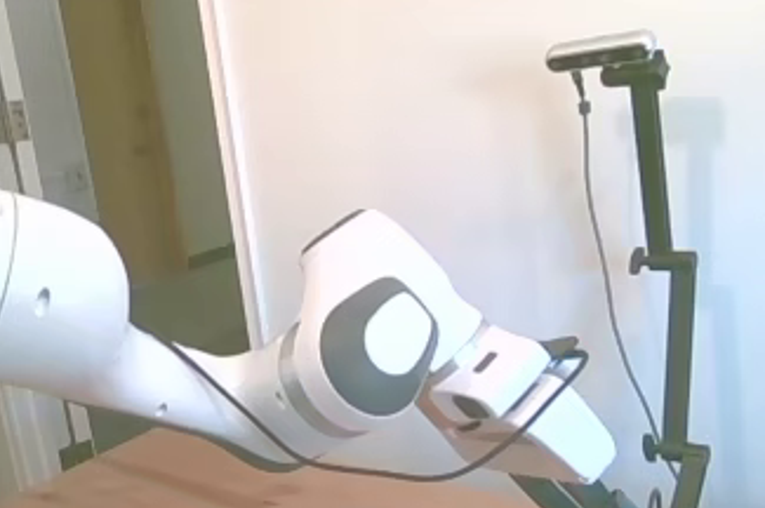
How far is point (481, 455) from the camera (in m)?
0.785
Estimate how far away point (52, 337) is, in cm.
50.1
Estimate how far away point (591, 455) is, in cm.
64.6
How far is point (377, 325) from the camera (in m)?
0.623
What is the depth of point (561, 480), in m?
0.706
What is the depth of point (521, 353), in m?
0.660
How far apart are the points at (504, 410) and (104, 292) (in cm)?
29.8
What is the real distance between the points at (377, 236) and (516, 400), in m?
0.156
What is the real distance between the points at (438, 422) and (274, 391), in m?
0.145
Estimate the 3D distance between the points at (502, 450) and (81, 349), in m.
0.369
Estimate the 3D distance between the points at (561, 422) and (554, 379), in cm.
3.1
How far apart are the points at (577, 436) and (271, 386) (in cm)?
21.8
